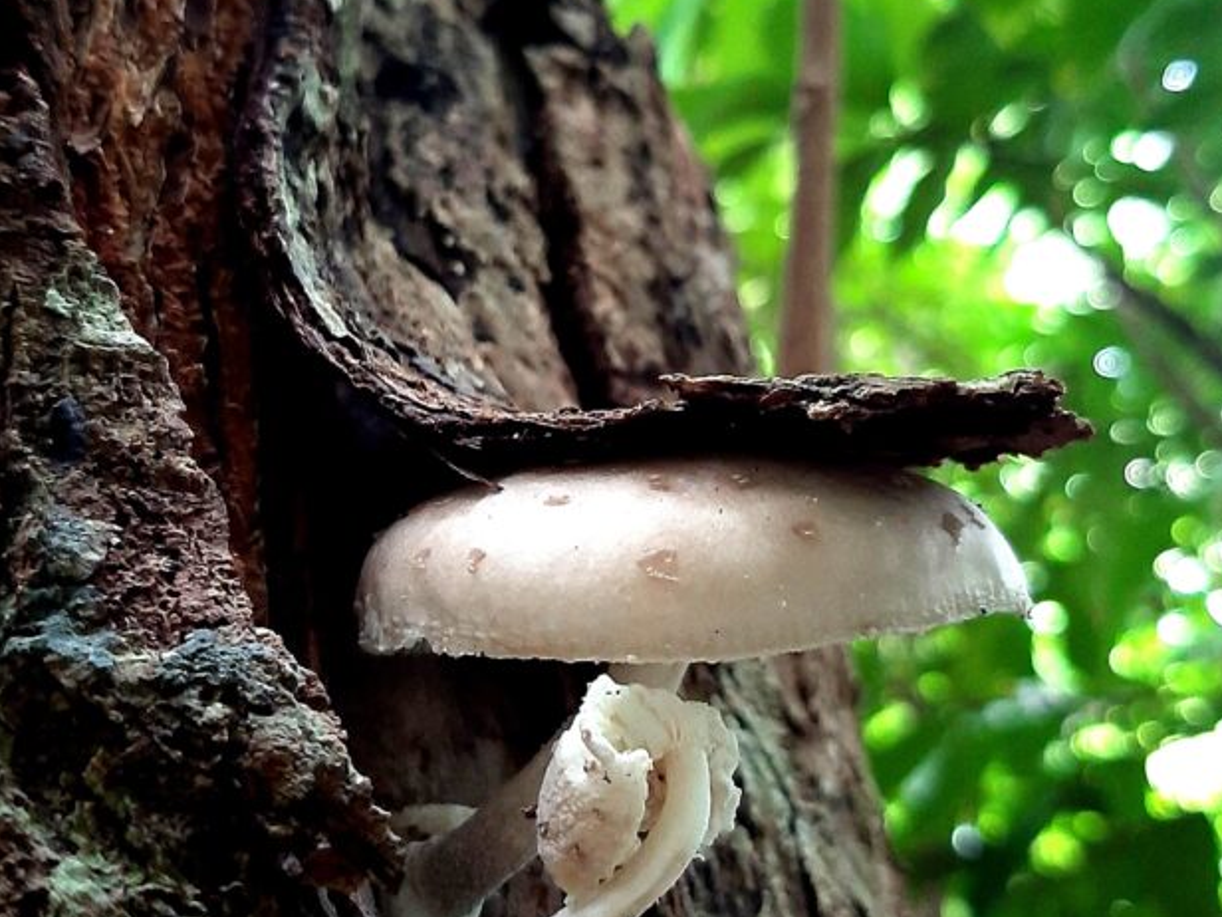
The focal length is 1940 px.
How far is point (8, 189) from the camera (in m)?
0.260
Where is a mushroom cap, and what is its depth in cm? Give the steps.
Location: (681, 562)
Edges: (364, 574), (1008, 550)
Apparent size = √((1008 - 364)² + (574 - 550)²) = 644 px
Actual size ≈ 8.2 cm
Distance from the camera = focal length · actual size / apparent size = 1940 · 8.2 / 644 = 24.7 cm
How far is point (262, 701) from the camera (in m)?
0.223
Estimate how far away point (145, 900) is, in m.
0.218
